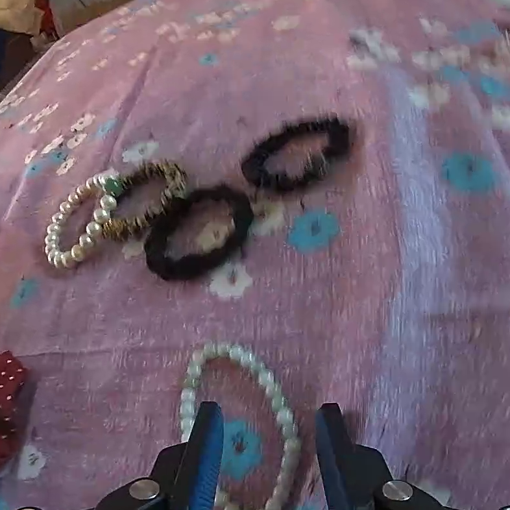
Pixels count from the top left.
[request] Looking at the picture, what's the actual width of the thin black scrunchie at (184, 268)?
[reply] 0.059 meters.
